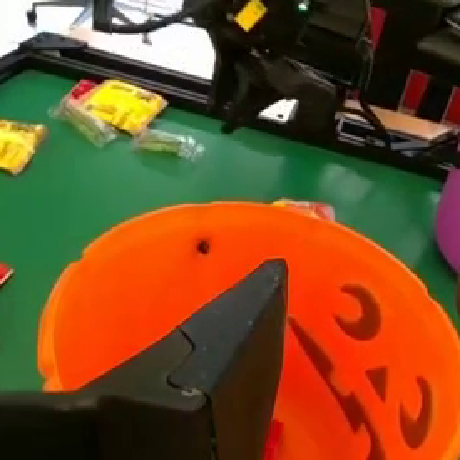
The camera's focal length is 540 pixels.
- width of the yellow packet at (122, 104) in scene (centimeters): 8.0
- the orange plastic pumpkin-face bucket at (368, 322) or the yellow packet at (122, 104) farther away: yellow packet
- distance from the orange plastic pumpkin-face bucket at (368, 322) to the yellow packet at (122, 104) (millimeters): 426
